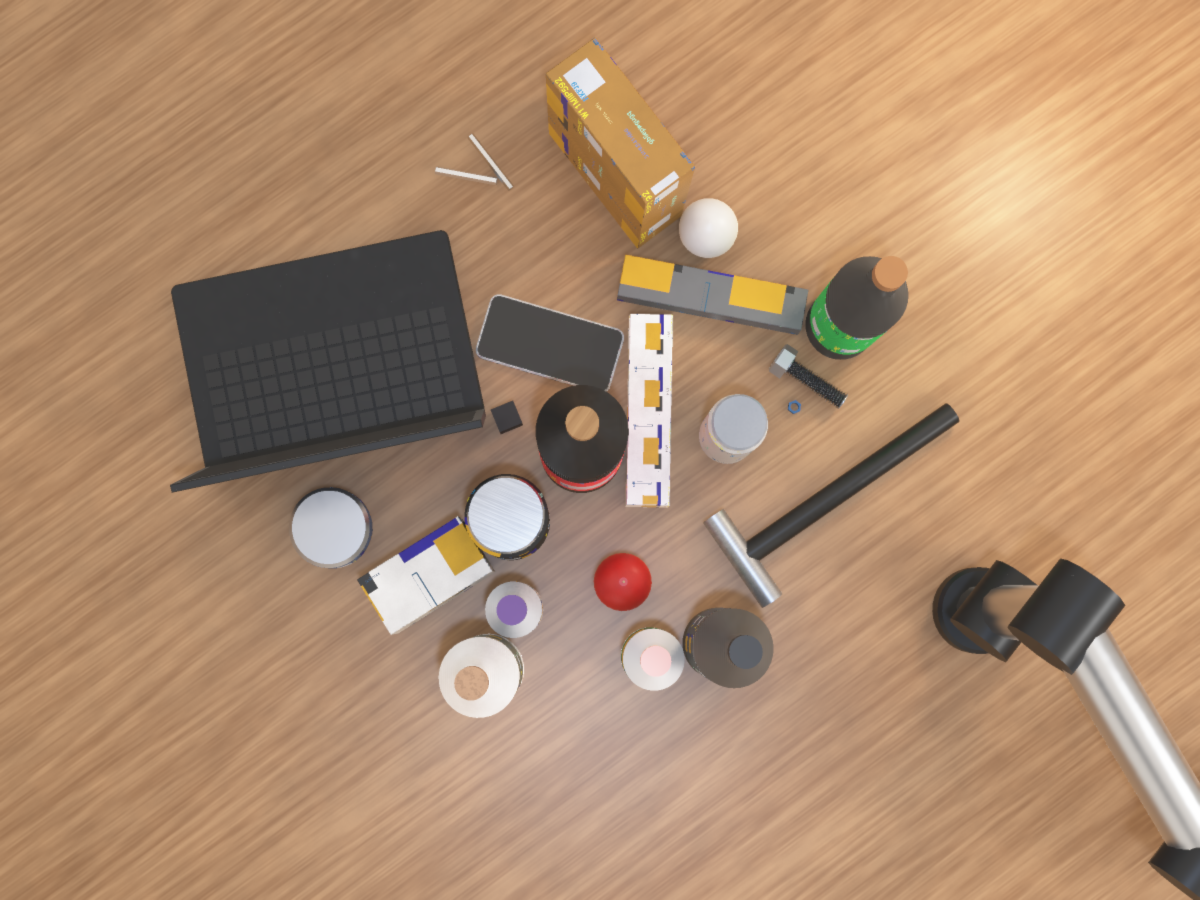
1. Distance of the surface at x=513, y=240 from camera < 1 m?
Nope.
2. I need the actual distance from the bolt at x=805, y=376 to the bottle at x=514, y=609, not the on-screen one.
About 0.41 m.
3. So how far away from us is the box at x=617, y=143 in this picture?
About 1.64 m.
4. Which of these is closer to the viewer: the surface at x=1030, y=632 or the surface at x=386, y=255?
The surface at x=1030, y=632.
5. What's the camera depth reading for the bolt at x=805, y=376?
About 1.82 m.
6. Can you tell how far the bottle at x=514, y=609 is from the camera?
About 1.68 m.
